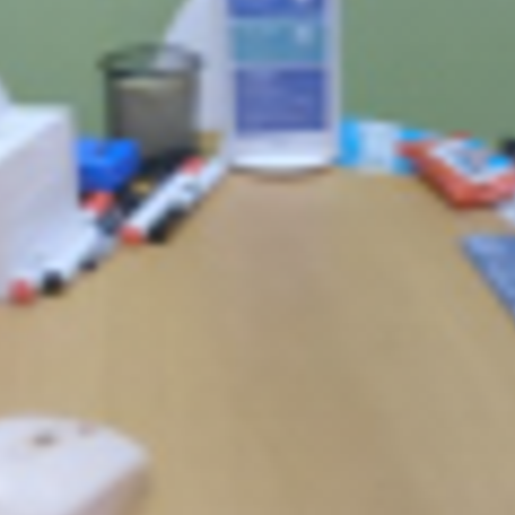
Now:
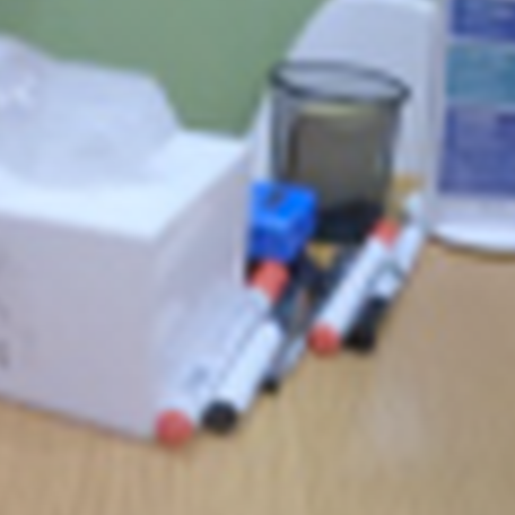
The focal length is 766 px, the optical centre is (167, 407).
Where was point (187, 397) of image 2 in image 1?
[30, 271]
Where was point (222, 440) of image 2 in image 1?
[54, 298]
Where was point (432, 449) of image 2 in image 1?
[200, 294]
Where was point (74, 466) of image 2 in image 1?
out of view
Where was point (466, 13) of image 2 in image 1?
out of view
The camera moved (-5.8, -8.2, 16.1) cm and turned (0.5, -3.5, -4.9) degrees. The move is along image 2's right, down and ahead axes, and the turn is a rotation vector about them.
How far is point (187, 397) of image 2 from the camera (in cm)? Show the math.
In image 1: (30, 271)
Lens distortion: small
With the camera's turn undone = (30, 271) rotated by (-0.5, 3.5, 4.9) degrees = (90, 270)
Shift in y = 270 - 397 = -127 px
Pixels from centre = 270 - 407 = -137 px
Depth = (focal length * move down - pixels from centre * move ahead) / shift = (766 * (-8.2) - (-137) * 16.1) / (-127) = (-6281.2 - (-2205.7)) / (-127) = -4075.5 / (-127) = 32.1 cm
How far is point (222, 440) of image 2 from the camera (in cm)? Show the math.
In image 1: (54, 298)
Lens distortion: small
With the camera's turn undone = (54, 298) rotated by (-0.5, 3.5, 4.9) degrees = (111, 298)
Shift in y = 298 - 440 = -142 px
Pixels from centre = 298 - 407 = -109 px
Depth = (focal length * move down - pixels from centre * move ahead) / shift = (766 * (-8.2) - (-109) * 16.1) / (-142) = (-6281.2 - (-1754.9)) / (-142) = -4526.3 / (-142) = 31.9 cm
